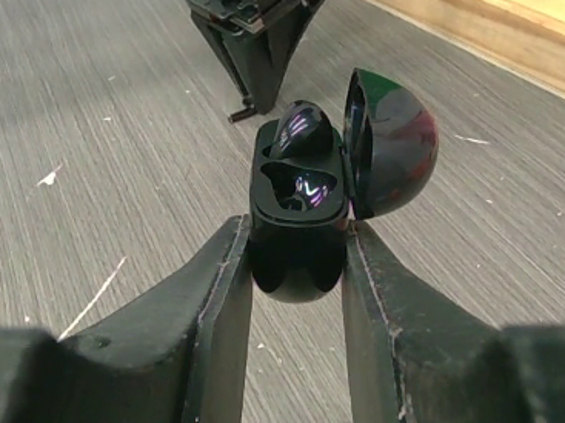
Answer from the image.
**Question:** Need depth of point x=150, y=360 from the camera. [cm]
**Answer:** 6.3 centimeters

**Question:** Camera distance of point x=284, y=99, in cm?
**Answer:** 46.3 centimeters

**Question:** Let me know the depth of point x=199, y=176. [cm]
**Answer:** 40.6 centimeters

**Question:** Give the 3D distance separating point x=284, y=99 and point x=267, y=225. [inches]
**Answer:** 14.1 inches

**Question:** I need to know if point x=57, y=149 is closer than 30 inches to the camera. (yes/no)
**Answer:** yes

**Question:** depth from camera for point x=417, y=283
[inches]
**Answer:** 3.9 inches

